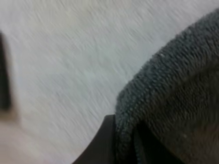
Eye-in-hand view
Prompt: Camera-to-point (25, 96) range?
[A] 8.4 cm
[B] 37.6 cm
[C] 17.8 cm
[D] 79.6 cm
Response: [B] 37.6 cm

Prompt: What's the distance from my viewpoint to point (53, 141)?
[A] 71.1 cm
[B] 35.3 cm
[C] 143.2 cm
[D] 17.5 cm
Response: [B] 35.3 cm

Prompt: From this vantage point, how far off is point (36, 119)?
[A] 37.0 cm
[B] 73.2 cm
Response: [A] 37.0 cm

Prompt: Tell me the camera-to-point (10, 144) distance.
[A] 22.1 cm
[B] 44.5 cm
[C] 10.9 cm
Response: [B] 44.5 cm

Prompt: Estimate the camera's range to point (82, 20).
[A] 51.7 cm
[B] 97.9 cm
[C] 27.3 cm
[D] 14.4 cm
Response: [C] 27.3 cm

